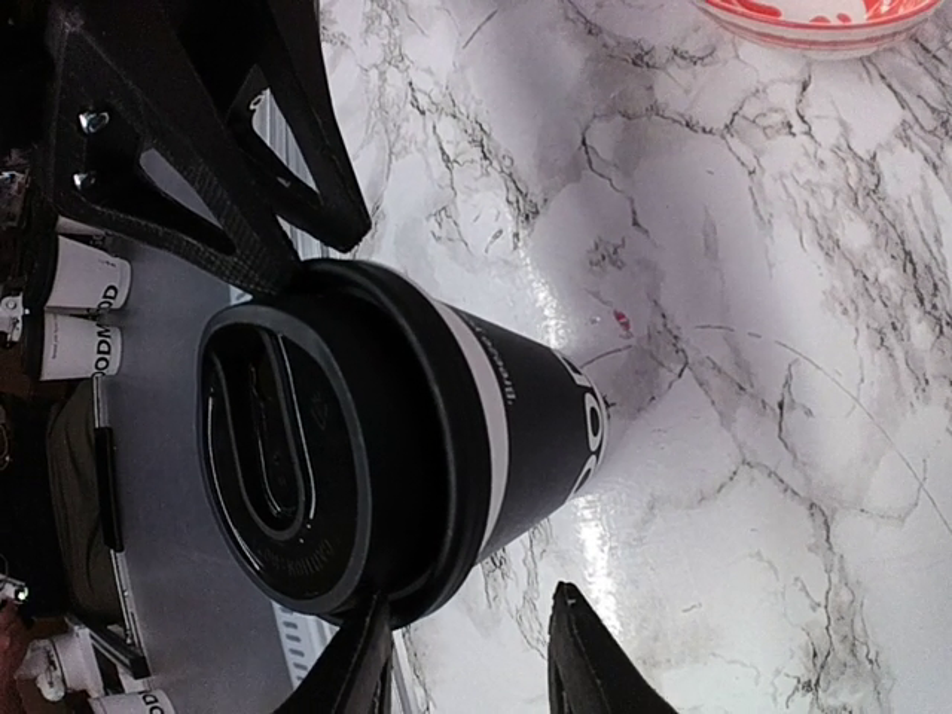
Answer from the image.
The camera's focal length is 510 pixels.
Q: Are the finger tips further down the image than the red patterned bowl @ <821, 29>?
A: yes
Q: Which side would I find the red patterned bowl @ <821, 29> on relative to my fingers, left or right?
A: right
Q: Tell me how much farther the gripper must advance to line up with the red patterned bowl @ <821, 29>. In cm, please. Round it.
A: 10
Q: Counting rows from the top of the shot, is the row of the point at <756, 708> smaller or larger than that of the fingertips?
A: larger
